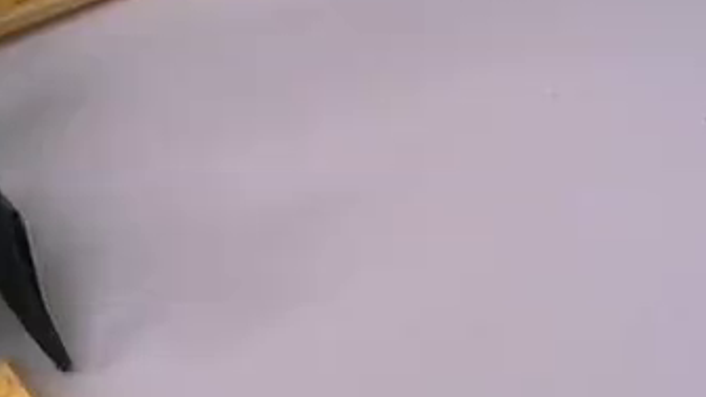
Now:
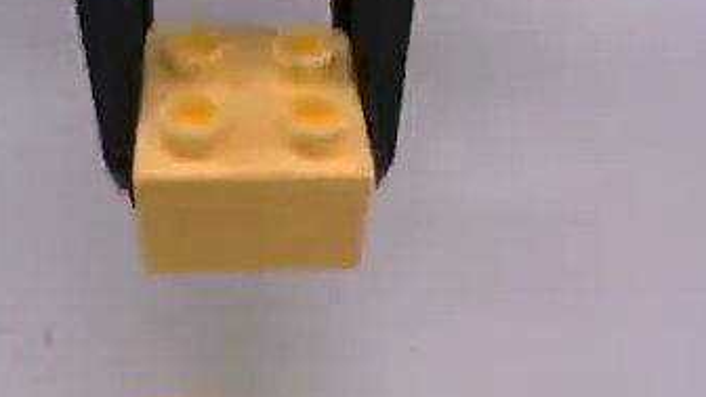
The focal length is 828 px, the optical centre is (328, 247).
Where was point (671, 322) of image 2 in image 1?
[319, 331]
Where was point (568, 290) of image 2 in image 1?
[241, 335]
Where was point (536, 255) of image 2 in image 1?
[217, 313]
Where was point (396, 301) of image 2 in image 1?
[117, 396]
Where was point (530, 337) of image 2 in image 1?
[212, 387]
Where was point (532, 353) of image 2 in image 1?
out of view
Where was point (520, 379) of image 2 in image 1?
out of view
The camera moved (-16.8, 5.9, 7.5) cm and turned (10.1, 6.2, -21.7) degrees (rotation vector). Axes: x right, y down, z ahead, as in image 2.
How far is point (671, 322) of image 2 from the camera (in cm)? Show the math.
Match in image 1: (319, 331)
Lens distortion: small
With the camera's turn undone = (319, 331) rotated by (-10.1, -6.2, 21.7) degrees = (169, 454)
Disparity in x = 169 − 671 = -502 px
Pixels from centre = 169 − 328 = -159 px
Depth = (focal length × move right − pixels from centre × move ahead) ÷ disparity = (828 × (-16.8) − (-159) × 7.5) ÷ (-502) = (-13910.4 − (-1192.5)) ÷ (-502) = -12717.9 ÷ (-502) = 25.3 cm
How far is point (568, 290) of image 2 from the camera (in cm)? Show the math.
Match in image 1: (241, 335)
Lens distortion: small
With the camera's turn undone = (241, 335) rotated by (-10.1, -6.2, 21.7) degrees = (90, 428)
Disparity in x = 90 − 568 = -478 px
Pixels from centre = 90 − 328 = -238 px
Depth = (focal length × move right − pixels from centre × move ahead) ÷ disparity = (828 × (-16.8) − (-238) × 7.5) ÷ (-478) = (-13910.4 − (-1785)) ÷ (-478) = -12125.4 ÷ (-478) = 25.4 cm
